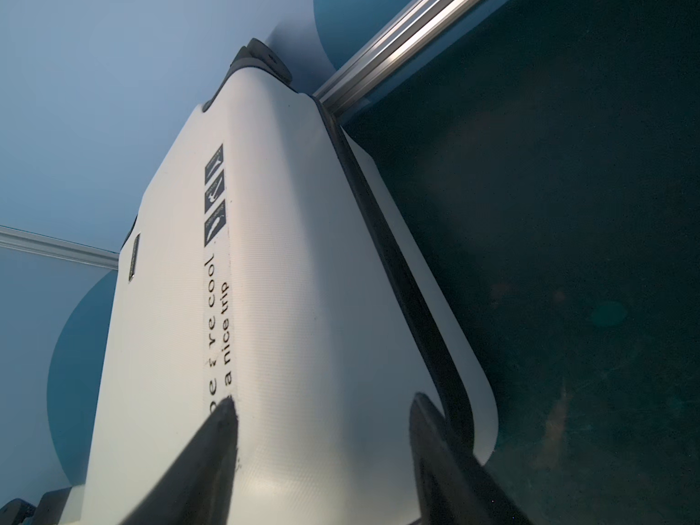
**Question:** Estimate the distance that separates point x=380, y=41 and point x=159, y=361. Measure in cm. Answer in JSON.
**Answer:** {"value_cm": 35.4}

**Question:** In this picture, how far from the camera is point x=665, y=222 in cm? Answer in JSON.
**Answer:** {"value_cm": 22.7}

**Question:** Relative to the camera, is point x=533, y=222 nearer than point x=380, y=41? Answer in JSON.
**Answer:** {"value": true}

**Question:** How much distance lies between point x=23, y=386 and point x=642, y=265, point to point in cm? Answer in JSON.
**Answer:** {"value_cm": 100.6}

**Question:** Next, the distance between point x=533, y=222 and point x=672, y=52. Measure in cm. Answer in JSON.
**Answer:** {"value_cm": 14.1}

**Question:** Identify whichever of point x=672, y=52 and point x=159, y=361 lies farther from the camera. Answer in JSON.
**Answer:** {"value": "point x=672, y=52"}

